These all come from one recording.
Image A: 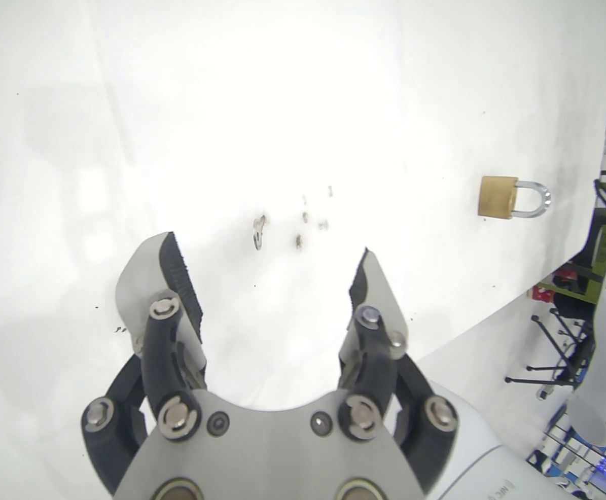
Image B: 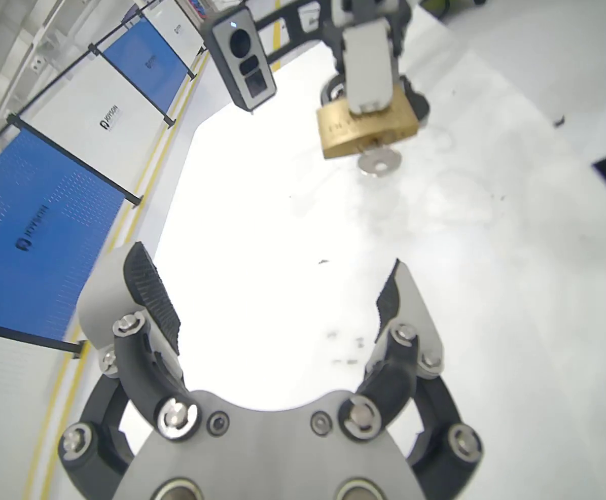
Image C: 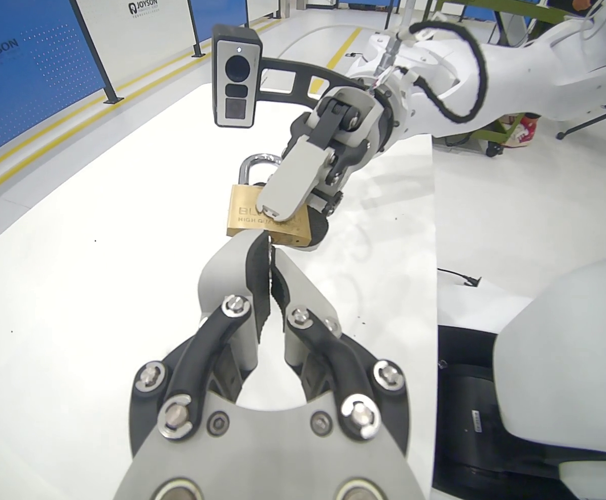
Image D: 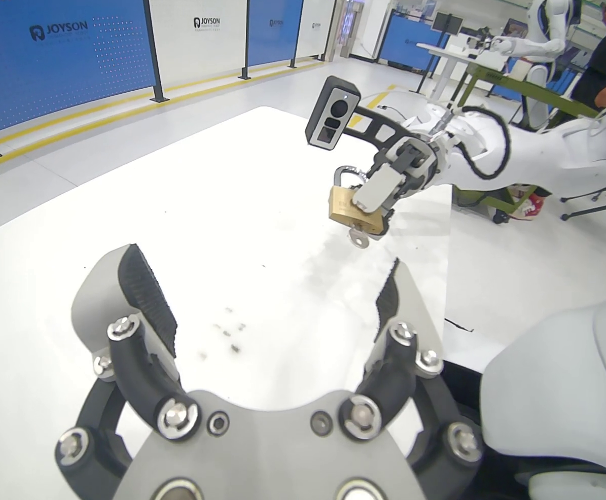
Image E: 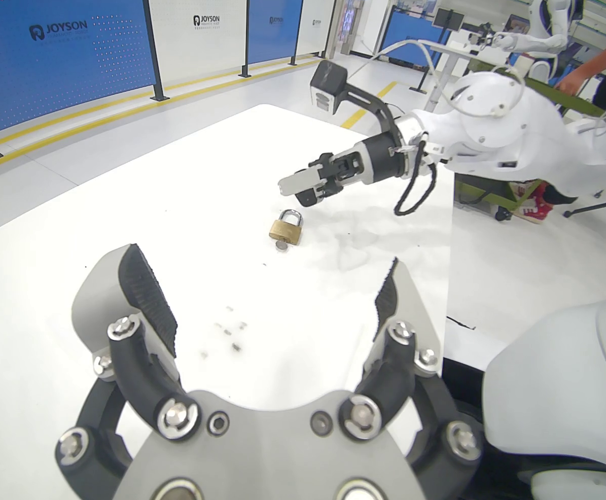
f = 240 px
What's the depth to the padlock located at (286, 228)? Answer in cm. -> Approximately 35.3 cm.
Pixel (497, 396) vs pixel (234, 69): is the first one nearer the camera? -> yes
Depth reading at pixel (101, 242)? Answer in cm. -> About 29.6 cm from the camera.
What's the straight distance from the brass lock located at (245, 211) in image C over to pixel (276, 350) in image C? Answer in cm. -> Straight line: 15.3 cm.
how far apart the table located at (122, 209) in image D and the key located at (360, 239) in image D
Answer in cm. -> I get 35.7 cm.
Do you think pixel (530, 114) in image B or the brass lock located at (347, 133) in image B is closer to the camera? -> It looks like the brass lock located at (347, 133) in image B is nearer.
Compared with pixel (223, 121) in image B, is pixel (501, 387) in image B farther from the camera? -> no
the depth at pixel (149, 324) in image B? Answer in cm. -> Somewhere near 7.5 cm.
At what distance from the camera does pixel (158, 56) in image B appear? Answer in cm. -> Approximately 305.8 cm.
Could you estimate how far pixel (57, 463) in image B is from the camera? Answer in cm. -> About 110.3 cm.
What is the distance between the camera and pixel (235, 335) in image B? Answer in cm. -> It's about 27.5 cm away.
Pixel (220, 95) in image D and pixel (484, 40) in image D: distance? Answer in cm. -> ~240.3 cm
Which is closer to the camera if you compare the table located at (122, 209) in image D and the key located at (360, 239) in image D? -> The key, it seems.
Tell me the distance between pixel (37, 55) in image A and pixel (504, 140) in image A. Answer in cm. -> I get 41.0 cm.
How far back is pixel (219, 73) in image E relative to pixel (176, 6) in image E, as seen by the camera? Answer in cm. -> It's 83.6 cm deeper.
